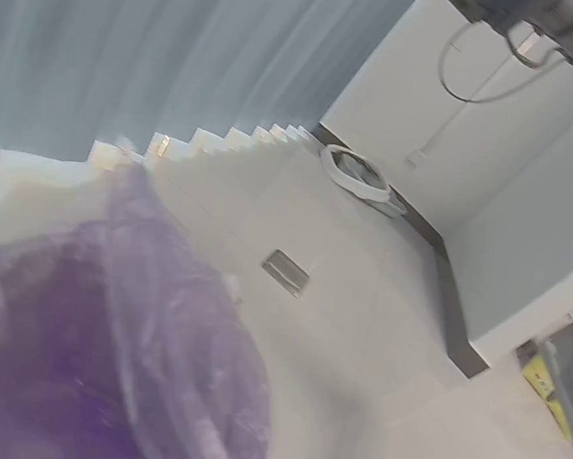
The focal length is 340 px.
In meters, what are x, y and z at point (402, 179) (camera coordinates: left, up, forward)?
(-0.704, 0.316, 2.075)

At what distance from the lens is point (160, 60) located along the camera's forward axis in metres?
0.636

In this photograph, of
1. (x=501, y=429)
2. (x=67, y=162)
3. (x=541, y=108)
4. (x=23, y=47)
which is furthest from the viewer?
(x=541, y=108)

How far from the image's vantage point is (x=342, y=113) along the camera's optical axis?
6.810 feet

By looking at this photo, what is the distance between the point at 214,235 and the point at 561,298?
1080 mm

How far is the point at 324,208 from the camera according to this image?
1332 millimetres

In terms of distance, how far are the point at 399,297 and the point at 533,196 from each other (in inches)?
38.45

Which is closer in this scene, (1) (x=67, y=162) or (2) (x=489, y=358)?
(1) (x=67, y=162)

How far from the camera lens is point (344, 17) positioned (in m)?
1.186

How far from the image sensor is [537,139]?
5.633 feet

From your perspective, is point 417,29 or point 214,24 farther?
point 417,29

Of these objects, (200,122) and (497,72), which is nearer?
(200,122)

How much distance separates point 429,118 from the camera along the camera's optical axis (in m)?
1.916

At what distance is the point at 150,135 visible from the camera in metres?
0.761

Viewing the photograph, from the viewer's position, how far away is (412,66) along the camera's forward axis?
1.859m

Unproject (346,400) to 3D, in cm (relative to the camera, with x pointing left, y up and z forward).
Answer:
(-12.4, -32.8, 60.7)

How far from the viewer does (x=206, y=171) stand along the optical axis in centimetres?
95.6

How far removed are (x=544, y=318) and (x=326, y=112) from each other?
63.85 inches

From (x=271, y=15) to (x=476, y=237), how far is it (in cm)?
147.5

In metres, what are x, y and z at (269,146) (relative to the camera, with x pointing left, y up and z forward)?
(0.071, 0.360, 1.489)

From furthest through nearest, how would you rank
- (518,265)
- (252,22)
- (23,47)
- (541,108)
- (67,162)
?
(541,108) > (518,265) > (252,22) > (67,162) > (23,47)

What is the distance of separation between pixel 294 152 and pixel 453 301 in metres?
0.990

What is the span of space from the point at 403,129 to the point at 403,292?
1158 millimetres
